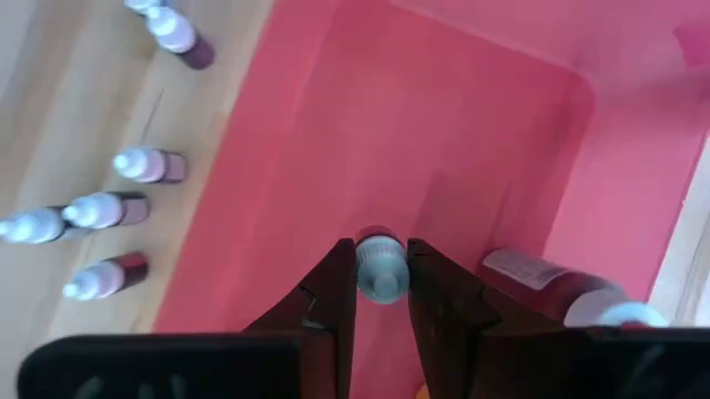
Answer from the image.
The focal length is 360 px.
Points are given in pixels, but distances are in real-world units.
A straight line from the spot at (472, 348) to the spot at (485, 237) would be 15.9 centimetres long.
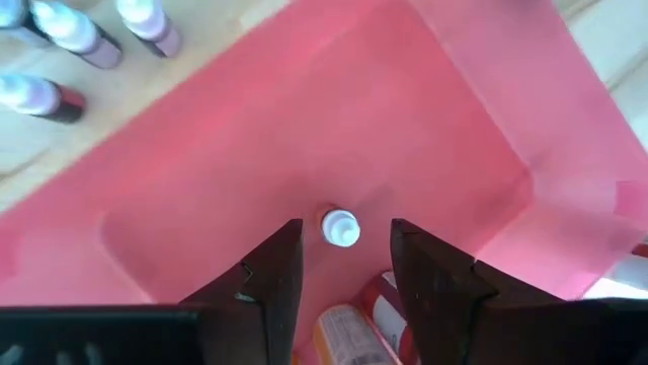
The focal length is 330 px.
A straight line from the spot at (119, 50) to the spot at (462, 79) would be 20.4 centimetres long.
